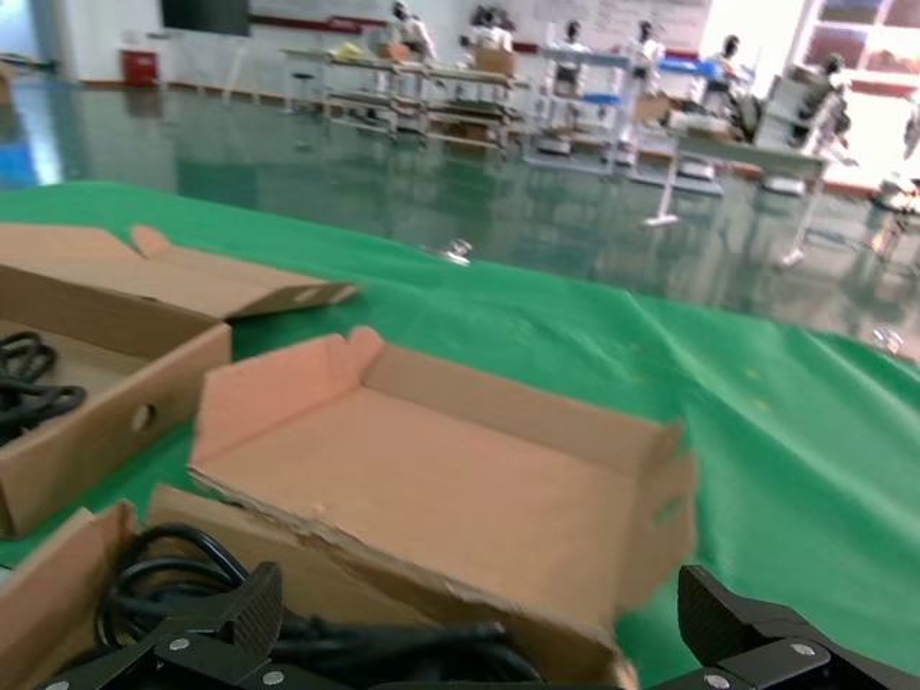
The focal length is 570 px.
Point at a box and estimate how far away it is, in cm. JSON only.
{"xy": [538, 503], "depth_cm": 32.2}
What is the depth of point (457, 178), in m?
4.276
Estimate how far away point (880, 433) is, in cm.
46.0
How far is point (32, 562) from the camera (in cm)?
21.8
